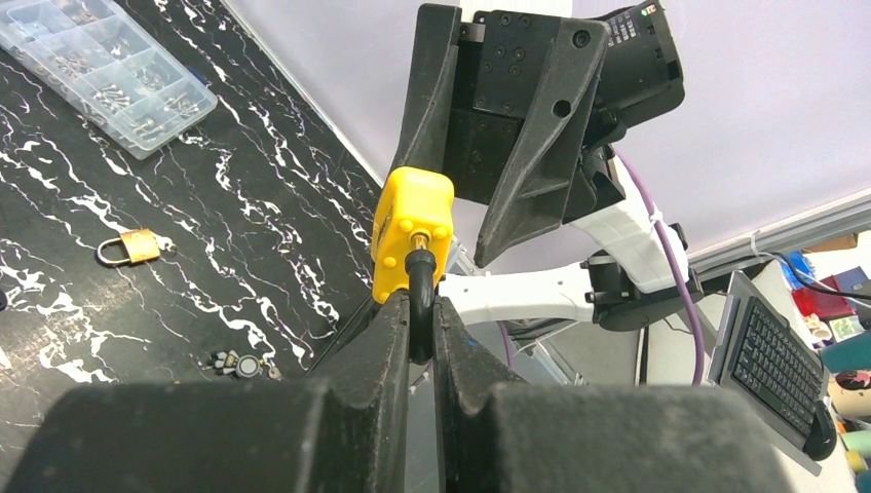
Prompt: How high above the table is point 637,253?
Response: around 0.399 m

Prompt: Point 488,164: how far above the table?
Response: around 0.425 m

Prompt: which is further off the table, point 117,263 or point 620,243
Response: point 620,243

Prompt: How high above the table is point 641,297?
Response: around 0.362 m

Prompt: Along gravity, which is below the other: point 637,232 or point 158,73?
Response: point 158,73

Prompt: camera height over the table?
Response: around 0.543 m

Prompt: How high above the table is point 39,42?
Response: around 0.035 m

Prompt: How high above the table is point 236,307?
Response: around 0.000 m

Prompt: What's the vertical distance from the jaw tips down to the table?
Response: around 0.439 m

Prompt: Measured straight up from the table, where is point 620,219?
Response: around 0.416 m

